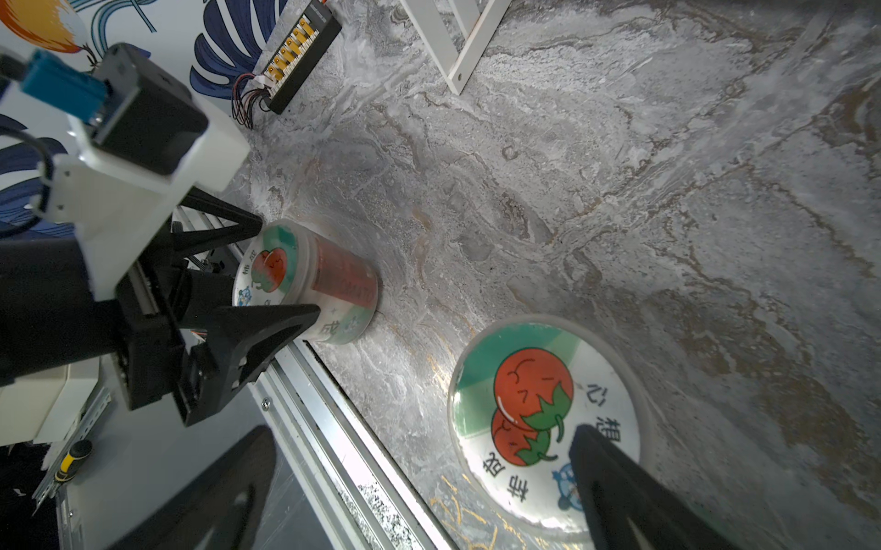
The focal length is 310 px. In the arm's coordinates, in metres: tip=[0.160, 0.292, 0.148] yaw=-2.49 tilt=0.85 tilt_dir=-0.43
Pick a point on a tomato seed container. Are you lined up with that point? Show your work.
Tomato seed container: at (295, 268)
Spot straight below the gripper: (483, 416)
Offset right in the picture ≈ -0.125 m
Offset up in the picture ≈ 0.078 m
Picture right, in the arm's axes = (cos(yaw), sin(yaw)) = (cos(-2.49), sin(-2.49)) = (-0.795, -0.606)
Picture up, in the arm's axes = (-sin(yaw), cos(yaw)) = (0.606, -0.795)
Move = offset right × picture right + offset up × picture up = -0.125 × (-0.795, -0.606) + 0.078 × (0.606, -0.795) = (0.147, 0.014) m
Goal = tip + move = (0.160, 0.292) + (0.147, 0.014) = (0.307, 0.306) m
Distance to move = √(0.147² + 0.014²) = 0.148 m
Lined up (within 0.02 m)? 0.148 ≥ 0.02, so no
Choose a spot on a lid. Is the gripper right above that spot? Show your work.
Lid: at (537, 382)
Spot straight below the gripper: (483, 416)
Offset right in the picture ≈ 0.025 m
Offset up in the picture ≈ 0.015 m
Picture right, in the arm's axes = (cos(yaw), sin(yaw)) = (cos(-2.49), sin(-2.49)) = (-0.795, -0.606)
Picture up, in the arm's axes = (-sin(yaw), cos(yaw)) = (0.606, -0.795)
Move = offset right × picture right + offset up × picture up = 0.025 × (-0.795, -0.606) + 0.015 × (0.606, -0.795) = (-0.011, -0.027) m
Goal = tip + move = (0.160, 0.292) + (-0.011, -0.027) = (0.149, 0.265) m
Distance to move = √((-0.011)² + (-0.027)²) = 0.029 m
Lined up (within 0.02 m)? 0.029 ≥ 0.02, so no
